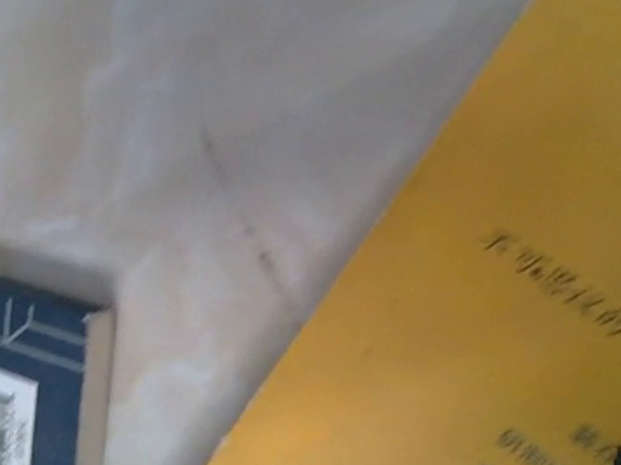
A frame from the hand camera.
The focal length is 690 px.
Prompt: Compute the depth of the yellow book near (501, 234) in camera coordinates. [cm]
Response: around 9.8 centimeters

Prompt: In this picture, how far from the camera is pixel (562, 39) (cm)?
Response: around 9.2 centimeters

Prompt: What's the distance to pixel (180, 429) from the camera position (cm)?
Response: around 13.7 centimeters

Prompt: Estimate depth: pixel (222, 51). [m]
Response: around 0.123 meters

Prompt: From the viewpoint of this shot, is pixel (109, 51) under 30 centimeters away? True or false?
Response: true

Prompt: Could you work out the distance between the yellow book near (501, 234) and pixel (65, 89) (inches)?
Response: around 3.5 inches

